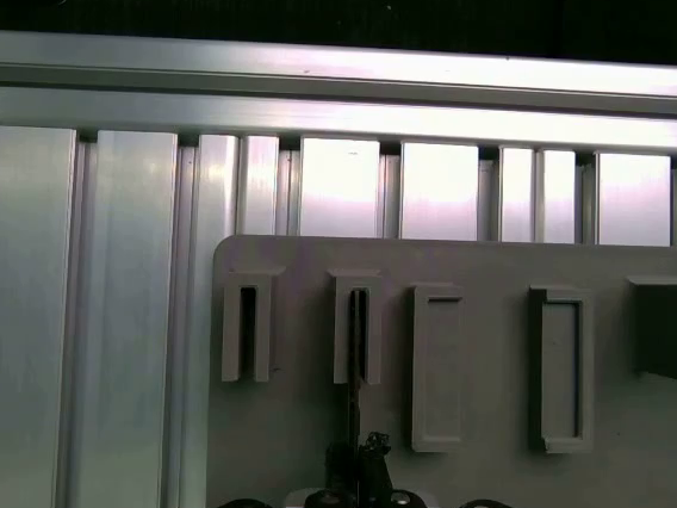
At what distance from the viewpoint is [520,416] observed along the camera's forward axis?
0.179 m

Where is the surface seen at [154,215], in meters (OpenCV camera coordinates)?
(-0.071, -0.015, 0.180)

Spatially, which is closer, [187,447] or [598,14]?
[187,447]

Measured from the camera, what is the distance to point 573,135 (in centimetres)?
19.3

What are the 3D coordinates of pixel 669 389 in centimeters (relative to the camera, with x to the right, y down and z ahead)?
(12.7, 5.2, 18.3)

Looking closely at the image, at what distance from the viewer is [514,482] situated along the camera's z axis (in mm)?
177

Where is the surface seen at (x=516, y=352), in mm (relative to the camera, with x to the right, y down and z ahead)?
(67, 37, 180)

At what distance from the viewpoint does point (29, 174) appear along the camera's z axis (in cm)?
17.7

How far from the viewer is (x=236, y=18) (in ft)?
3.329

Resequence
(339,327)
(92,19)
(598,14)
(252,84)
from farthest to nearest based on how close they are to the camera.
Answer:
(598,14)
(92,19)
(252,84)
(339,327)

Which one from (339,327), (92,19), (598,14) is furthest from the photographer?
(598,14)

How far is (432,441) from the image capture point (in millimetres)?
164

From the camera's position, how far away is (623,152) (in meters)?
0.196

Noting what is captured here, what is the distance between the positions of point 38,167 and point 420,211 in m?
0.149

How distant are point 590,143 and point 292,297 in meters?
0.134

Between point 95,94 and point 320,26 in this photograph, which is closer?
point 95,94

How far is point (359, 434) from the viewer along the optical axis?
0.158m

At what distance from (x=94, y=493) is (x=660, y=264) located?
236 millimetres

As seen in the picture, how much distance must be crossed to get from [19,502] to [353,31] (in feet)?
3.426

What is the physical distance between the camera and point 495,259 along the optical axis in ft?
0.597

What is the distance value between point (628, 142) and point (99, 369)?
8.95 inches

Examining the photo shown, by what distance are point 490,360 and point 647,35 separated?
48.26 inches
